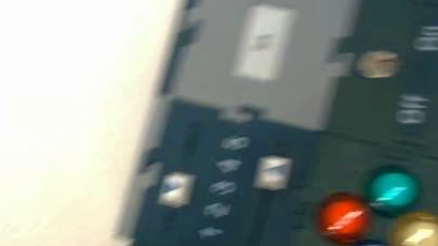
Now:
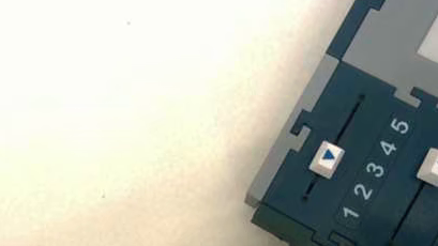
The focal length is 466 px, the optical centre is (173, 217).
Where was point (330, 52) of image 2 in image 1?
[162, 95]
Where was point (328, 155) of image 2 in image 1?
[172, 187]
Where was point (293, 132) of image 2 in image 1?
[145, 171]
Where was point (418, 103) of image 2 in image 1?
[249, 117]
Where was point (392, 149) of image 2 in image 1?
[239, 164]
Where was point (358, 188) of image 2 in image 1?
[208, 209]
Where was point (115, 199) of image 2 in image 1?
out of view
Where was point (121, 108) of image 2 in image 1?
[14, 178]
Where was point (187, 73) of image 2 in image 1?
[66, 132]
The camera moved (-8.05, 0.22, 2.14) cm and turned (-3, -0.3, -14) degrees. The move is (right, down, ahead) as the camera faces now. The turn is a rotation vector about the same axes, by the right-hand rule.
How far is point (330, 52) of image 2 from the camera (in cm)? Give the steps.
Same point in image 1: (162, 95)
Lens distortion: small
Corrected for the turn = (162, 95) rotated by (3, 0.3, 14) degrees = (198, 70)
Disparity in x = 198 − 330 = -132 px
Pixels from centre = 198 − 173 = 25 px
Depth = (focal length × move right − pixels from centre × move ahead) / disparity = (466 × (-8.05) − 25 × 2.14) / (-132) = (-3751.3 − 53.5) / (-132) = -3804.8 / (-132) = 28.8 cm
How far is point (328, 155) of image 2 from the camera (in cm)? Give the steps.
Same point in image 1: (172, 187)
Lens distortion: small
Corrected for the turn = (172, 187) rotated by (3, 0.3, 14) degrees = (185, 164)
Disparity in x = 185 − 328 = -143 px
Pixels from centre = 185 − 173 = 12 px
Depth = (focal length × move right − pixels from centre × move ahead) / disparity = (466 × (-8.05) − 12 × 2.14) / (-143) = (-3751.3 − 25.68) / (-143) = -3776.98 / (-143) = 26.4 cm
